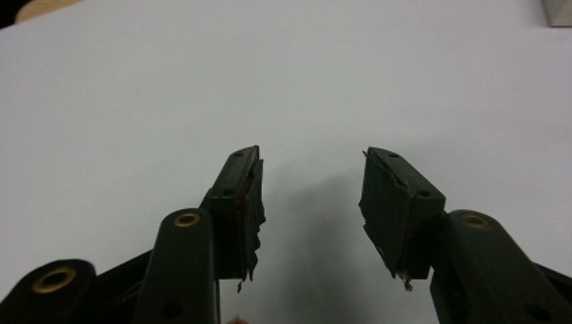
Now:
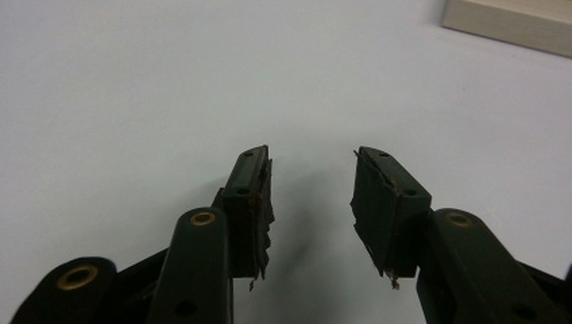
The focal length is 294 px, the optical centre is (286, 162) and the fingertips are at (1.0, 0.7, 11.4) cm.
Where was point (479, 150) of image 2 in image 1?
[538, 154]
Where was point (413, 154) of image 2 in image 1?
[458, 162]
